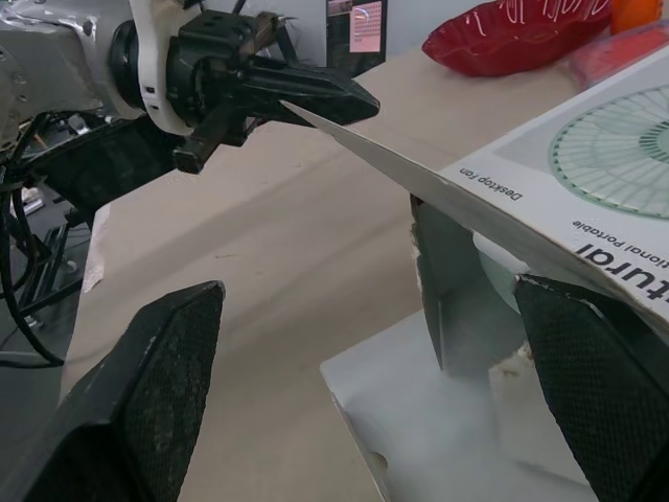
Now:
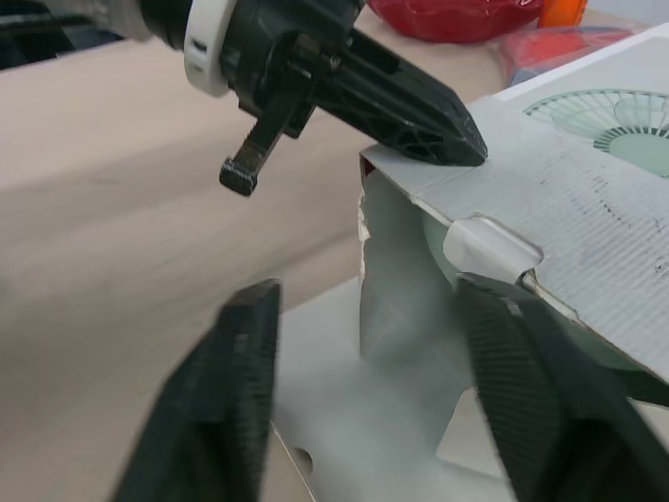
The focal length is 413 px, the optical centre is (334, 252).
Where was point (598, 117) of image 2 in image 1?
[648, 114]
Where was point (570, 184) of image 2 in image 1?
[611, 183]
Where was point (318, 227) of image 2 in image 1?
[397, 262]
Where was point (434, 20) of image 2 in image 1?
[497, 56]
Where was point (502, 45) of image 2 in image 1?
[572, 62]
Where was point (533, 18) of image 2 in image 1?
[603, 27]
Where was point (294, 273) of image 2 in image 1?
[377, 304]
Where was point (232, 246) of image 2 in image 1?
[323, 287]
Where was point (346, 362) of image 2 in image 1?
[427, 379]
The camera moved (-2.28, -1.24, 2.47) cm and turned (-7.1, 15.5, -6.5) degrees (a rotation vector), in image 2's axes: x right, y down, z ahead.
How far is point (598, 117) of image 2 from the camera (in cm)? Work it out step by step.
In image 1: (648, 114)
Lens distortion: small
Corrected for the turn = (648, 114) rotated by (7.1, -15.5, 6.5) degrees = (521, 108)
Shift in x = 521 - 598 = -77 px
Pixels from centre = 521 - 334 = 187 px
Depth = (focal length * move right - pixels from centre * move ahead) / shift = (413 * (-2.28) - 187 * 2.47) / (-77) = (-941.64 - 461.89) / (-77) = -1403.53 / (-77) = 18.2 cm
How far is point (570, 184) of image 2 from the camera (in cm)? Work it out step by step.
In image 1: (611, 183)
Lens distortion: small
Corrected for the turn = (611, 183) rotated by (7.1, -15.5, 6.5) degrees = (483, 164)
Shift in x = 483 - 570 = -87 px
Pixels from centre = 483 - 334 = 149 px
Depth = (focal length * move right - pixels from centre * move ahead) / shift = (413 * (-2.28) - 149 * 2.47) / (-87) = (-941.64 - 368.03) / (-87) = -1309.67 / (-87) = 15.1 cm
